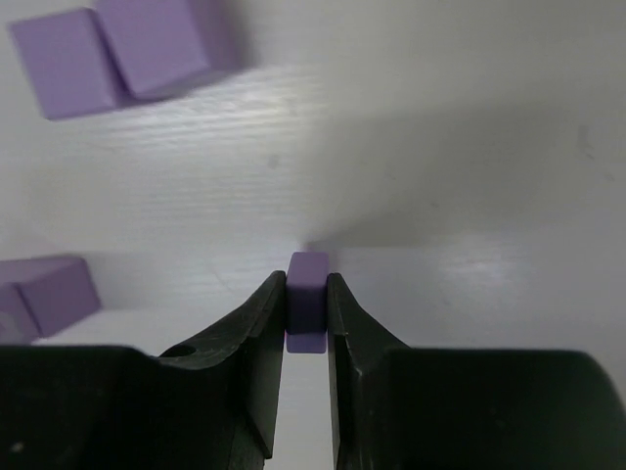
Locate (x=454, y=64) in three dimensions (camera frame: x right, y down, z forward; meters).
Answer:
(0.047, -0.059, 0.134)

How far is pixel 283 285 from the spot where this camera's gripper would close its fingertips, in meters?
0.02

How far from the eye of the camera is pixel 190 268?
0.18 meters

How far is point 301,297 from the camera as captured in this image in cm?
13.0

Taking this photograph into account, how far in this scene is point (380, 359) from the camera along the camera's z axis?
34 millimetres

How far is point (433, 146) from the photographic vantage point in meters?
0.14

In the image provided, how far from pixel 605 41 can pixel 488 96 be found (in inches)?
1.54

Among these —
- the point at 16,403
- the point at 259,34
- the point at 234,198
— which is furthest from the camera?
the point at 234,198

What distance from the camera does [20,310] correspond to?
0.526 feet

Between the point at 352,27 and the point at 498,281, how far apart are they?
4.60 inches

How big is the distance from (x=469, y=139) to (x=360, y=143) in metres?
0.04

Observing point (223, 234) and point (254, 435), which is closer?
point (254, 435)

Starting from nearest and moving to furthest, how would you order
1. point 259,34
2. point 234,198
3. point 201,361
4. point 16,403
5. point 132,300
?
point 16,403, point 201,361, point 259,34, point 234,198, point 132,300

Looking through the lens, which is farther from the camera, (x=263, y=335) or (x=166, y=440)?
(x=263, y=335)

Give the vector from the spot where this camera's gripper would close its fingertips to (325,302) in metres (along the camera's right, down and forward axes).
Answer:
(0.007, 0.005, -0.017)

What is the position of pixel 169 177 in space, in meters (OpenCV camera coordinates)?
(-0.064, -0.023, 0.161)

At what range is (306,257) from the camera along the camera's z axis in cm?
15.3

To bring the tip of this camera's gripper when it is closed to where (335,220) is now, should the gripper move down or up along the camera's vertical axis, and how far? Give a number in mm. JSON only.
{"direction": "up", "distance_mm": 24}

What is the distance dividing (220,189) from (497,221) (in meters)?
0.11

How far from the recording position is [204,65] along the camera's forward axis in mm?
115

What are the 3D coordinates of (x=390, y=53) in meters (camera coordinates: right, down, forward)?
(0.024, -0.063, 0.135)

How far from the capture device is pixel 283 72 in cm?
14.1

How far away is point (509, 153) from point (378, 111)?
0.05 m

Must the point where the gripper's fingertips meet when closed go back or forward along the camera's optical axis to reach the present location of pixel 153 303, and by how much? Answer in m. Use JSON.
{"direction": "forward", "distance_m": 0.037}

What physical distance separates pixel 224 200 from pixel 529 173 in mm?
122

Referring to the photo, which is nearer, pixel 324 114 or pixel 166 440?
pixel 166 440

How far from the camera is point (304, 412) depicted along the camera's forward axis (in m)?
0.20
